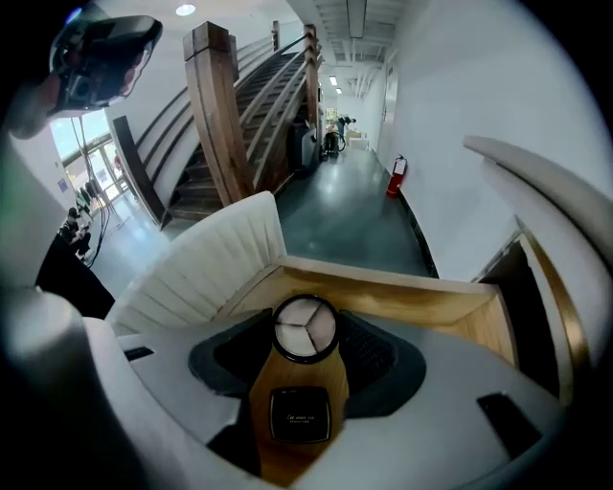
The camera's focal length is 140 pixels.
Let me know the depth of point <367, 206>.
A: 1.40 meters B: 0.78 meters C: 2.53 meters
Answer: A: 1.40 meters
Tell me if the red fire extinguisher at <395, 177> is farther away than point <378, 155>.
A: No B: Yes
Answer: A: No
how far is point <378, 155> from the red fire extinguisher at <395, 177> in real life
A: 5.39 meters B: 9.10 meters C: 1.89 meters D: 3.20 meters
Answer: C: 1.89 meters
Is point <317, 251> less than 0.61 meters out from the lens?
A: Yes B: No
Answer: B: No
I need to know which is nearer the camera, point <378, 147> or point <188, 146>.
A: point <378, 147> B: point <188, 146>
Answer: B: point <188, 146>
In this image, which is closer: point <345, 108> or point <316, 111>?
A: point <345, 108> B: point <316, 111>
Answer: B: point <316, 111>
